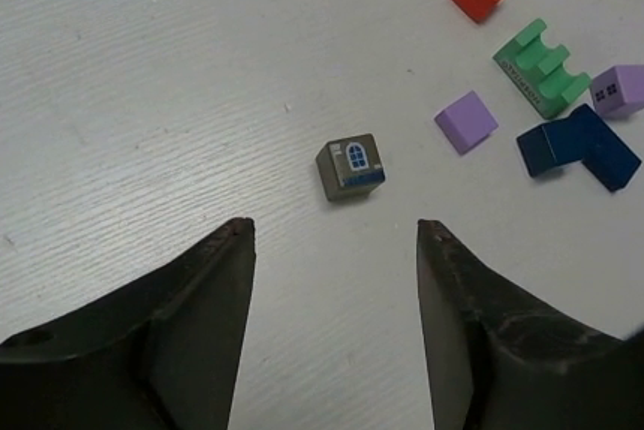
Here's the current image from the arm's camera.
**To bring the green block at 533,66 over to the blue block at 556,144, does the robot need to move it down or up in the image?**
Down

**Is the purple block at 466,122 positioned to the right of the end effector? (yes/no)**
Yes

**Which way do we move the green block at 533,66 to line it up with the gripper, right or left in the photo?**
Left

